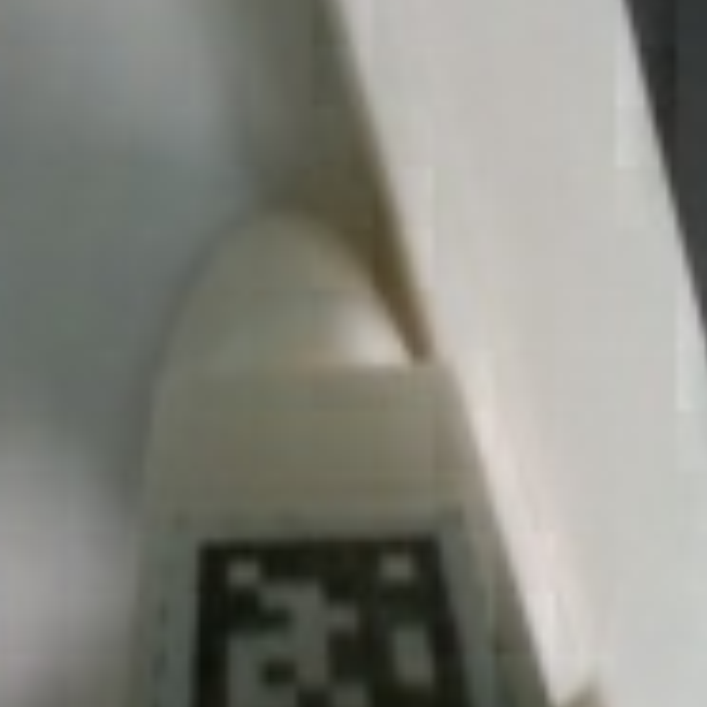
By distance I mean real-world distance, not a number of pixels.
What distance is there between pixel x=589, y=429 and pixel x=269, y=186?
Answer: Around 4 cm, point to point.
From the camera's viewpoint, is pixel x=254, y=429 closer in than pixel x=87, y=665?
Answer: Yes.
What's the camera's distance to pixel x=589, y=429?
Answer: I'd say 14 cm.
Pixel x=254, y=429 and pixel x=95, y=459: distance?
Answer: approx 6 cm
